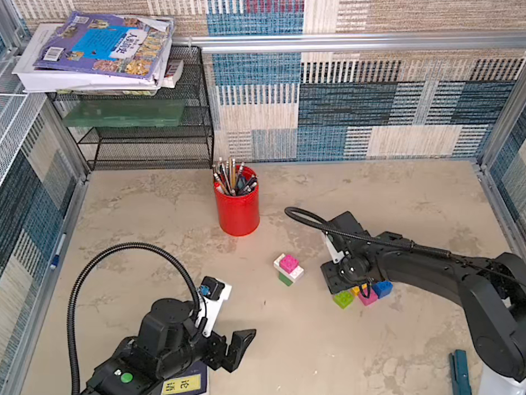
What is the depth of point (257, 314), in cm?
95.8
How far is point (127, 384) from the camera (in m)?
0.57
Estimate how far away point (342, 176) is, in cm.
122.0
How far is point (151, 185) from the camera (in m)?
1.19
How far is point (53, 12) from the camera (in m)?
0.91
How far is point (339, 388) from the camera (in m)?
0.85
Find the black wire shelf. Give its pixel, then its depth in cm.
(173, 91), 85.7 cm
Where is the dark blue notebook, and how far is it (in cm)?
(191, 383), 83.1 cm
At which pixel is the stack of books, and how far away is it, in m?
(89, 52), 0.813 m
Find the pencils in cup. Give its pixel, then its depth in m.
(229, 177), 1.022 m
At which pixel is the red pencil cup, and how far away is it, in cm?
(238, 216), 103.9 cm
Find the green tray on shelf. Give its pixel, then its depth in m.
(81, 112), 1.026 m
